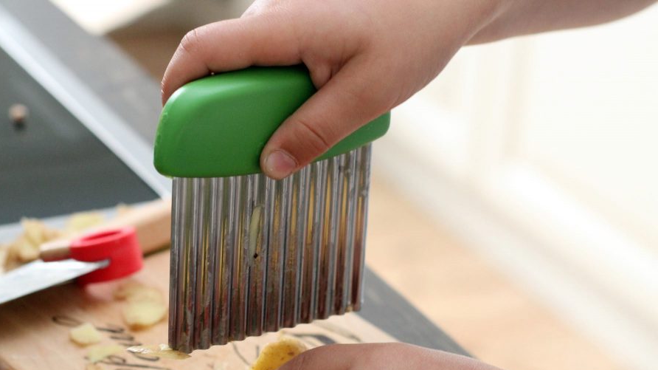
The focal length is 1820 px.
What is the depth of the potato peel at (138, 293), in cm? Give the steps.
Opposite edges: (114, 293), (161, 291)
Actual size ≈ 1.8 cm
Size in the image = √((161 - 114)² + (293 - 291)²) = 47 px
Distance from the camera = focal length · actual size / size in the image = 1820 · 1.8 / 47 = 69.7 cm
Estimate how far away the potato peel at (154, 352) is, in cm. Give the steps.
Opposite edges: (126, 347), (190, 354)
Actual size ≈ 2.2 cm
Size in the image = √((190 - 126)² + (354 - 347)²) = 64 px
Distance from the camera = focal length · actual size / size in the image = 1820 · 2.2 / 64 = 62.6 cm
